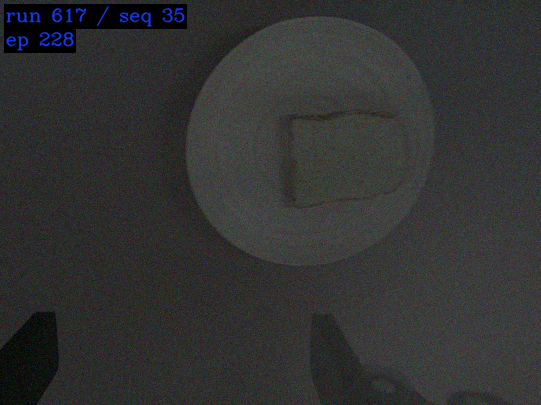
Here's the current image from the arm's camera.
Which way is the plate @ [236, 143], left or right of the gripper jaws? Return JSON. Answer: {"estimate": "right"}
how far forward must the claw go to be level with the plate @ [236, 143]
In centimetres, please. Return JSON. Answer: {"estimate_cm": 37.1}
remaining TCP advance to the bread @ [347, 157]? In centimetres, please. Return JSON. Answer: {"estimate_cm": 36.8}
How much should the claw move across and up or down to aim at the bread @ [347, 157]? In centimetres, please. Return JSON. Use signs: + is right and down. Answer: {"right_cm": 17.6, "down_cm": -5.4}
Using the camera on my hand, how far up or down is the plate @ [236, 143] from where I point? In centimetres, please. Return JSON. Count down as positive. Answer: {"down_cm": -7.0}
